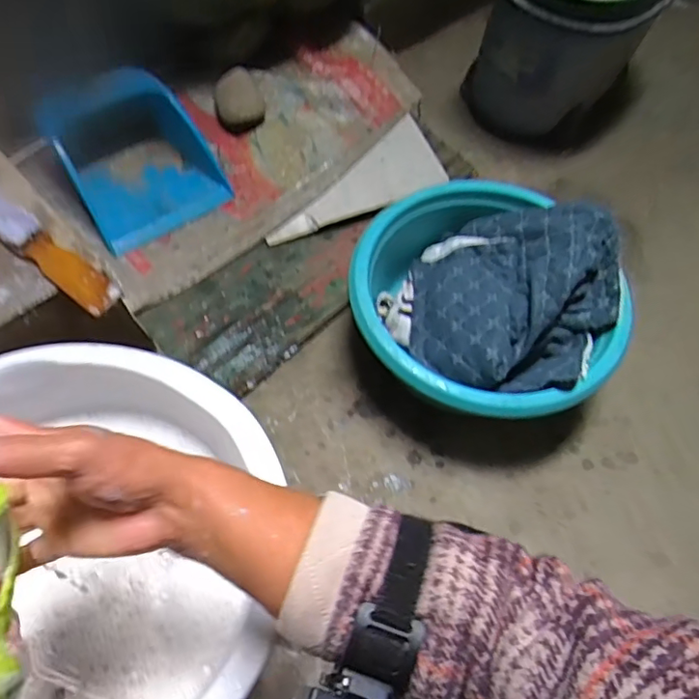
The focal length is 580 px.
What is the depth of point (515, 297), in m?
0.79
